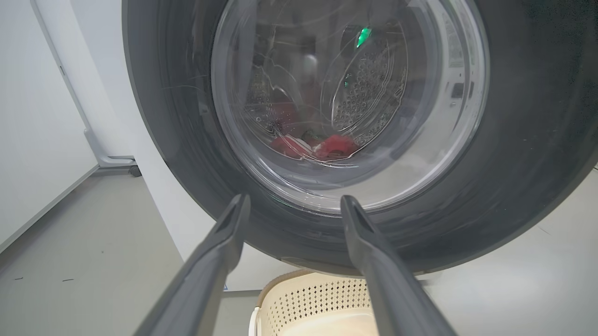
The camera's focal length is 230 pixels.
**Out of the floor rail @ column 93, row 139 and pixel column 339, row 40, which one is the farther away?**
the floor rail @ column 93, row 139

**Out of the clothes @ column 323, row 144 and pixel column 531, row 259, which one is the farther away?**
pixel column 531, row 259

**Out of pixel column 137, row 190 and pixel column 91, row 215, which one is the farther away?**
pixel column 137, row 190

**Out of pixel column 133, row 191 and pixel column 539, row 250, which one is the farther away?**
pixel column 133, row 191

